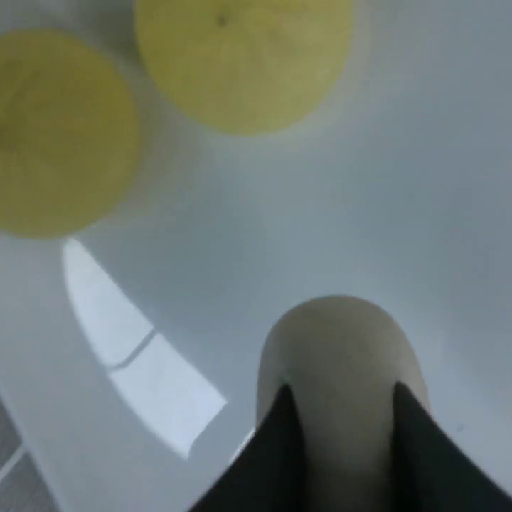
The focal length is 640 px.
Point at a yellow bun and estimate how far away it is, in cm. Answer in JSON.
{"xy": [34, 130], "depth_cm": 17.1}
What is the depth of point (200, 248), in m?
0.21
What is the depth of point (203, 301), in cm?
20.9
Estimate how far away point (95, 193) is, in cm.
18.2
